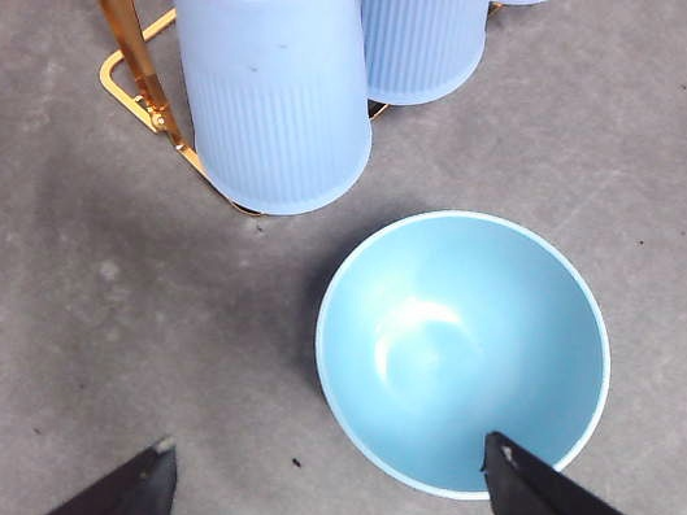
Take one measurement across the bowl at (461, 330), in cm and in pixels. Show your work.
Real span ~ 12.3 cm
Edges: (329, 404), (594, 299)
Span in pixels = sqrt((594 - 329)**2 + (404 - 299)**2) = 285 px
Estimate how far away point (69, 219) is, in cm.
32.1
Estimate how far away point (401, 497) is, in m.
0.286
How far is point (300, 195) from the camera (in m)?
0.267
